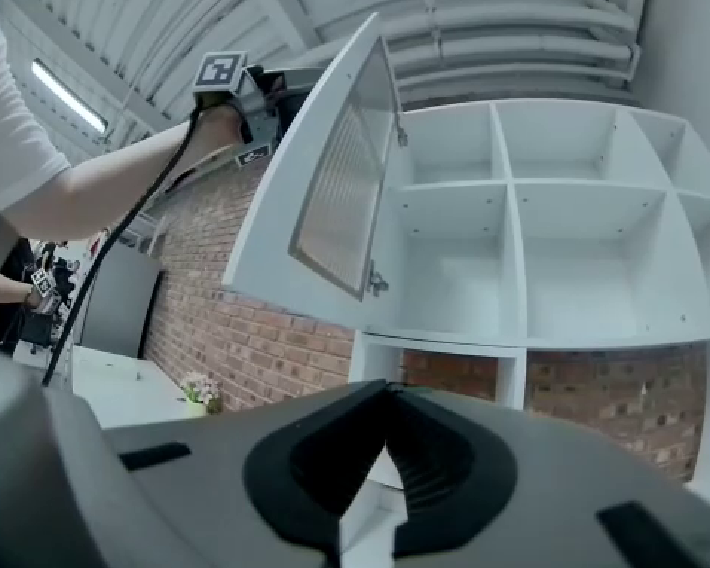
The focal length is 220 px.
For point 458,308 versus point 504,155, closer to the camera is point 504,155.
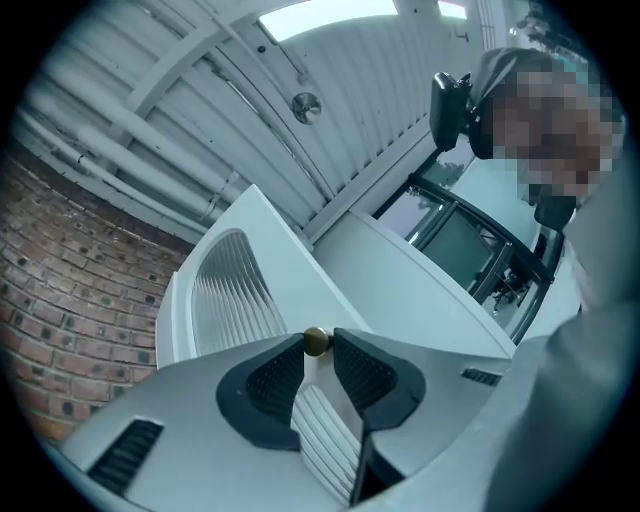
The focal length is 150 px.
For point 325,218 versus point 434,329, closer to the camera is point 434,329.
